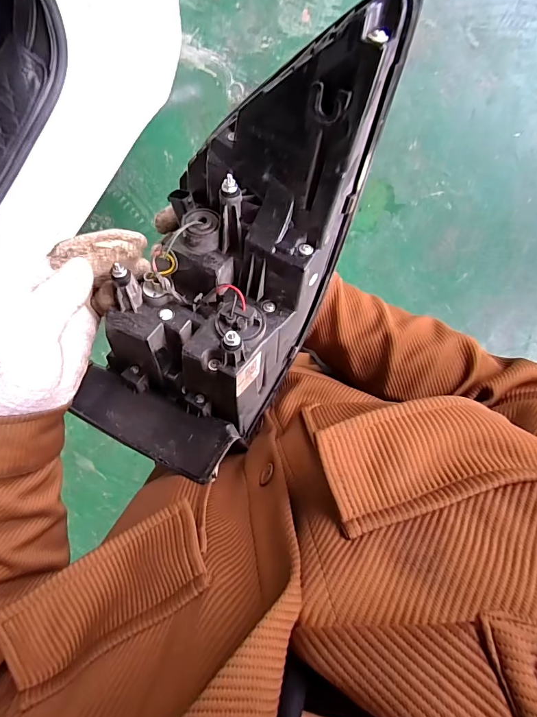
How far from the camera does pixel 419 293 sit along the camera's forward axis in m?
1.383

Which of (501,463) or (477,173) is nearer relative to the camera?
(501,463)

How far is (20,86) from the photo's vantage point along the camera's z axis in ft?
2.439

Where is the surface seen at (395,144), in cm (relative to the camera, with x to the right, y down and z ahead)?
(40.9, -69.7, 131.1)

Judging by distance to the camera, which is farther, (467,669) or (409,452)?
(409,452)

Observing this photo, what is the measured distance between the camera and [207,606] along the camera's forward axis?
0.666ft

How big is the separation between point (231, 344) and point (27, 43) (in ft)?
2.806

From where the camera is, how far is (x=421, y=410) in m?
0.223

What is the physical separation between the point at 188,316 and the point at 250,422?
116 mm

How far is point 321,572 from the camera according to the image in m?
0.191

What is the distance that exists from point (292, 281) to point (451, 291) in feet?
4.113

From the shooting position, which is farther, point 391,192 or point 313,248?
point 391,192

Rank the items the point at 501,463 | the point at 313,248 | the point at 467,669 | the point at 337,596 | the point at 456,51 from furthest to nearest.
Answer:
the point at 456,51
the point at 313,248
the point at 501,463
the point at 337,596
the point at 467,669

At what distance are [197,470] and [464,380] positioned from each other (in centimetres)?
25.2

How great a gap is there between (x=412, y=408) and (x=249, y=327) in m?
0.129

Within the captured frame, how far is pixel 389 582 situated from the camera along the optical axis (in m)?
0.188

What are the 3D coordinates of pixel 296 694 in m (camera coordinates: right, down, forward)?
(0.011, 0.142, 0.169)

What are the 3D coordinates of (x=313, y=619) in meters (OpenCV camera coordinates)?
(0.019, 0.116, 0.178)

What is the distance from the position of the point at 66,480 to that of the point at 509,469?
1.710 meters

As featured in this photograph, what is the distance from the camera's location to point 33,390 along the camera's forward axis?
0.875 ft

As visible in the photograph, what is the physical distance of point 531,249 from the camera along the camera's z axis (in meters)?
1.340

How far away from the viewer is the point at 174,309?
1.060 feet

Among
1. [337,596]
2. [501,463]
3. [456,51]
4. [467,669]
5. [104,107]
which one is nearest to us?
[467,669]
